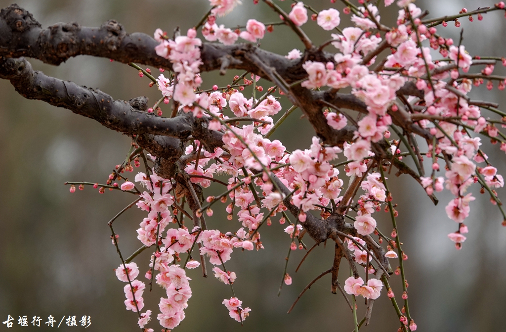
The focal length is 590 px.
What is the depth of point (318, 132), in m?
0.616
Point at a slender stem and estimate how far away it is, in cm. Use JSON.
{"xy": [397, 242], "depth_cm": 61.5}
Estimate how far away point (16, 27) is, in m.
0.609
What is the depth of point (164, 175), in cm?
77.9
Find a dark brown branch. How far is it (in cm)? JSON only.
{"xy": [308, 288], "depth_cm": 71.1}
